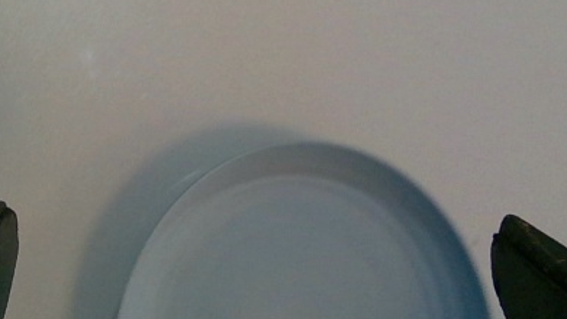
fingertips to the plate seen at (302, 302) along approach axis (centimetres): 13.0
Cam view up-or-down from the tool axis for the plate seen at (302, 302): down
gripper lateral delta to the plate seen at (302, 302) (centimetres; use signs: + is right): 4.4
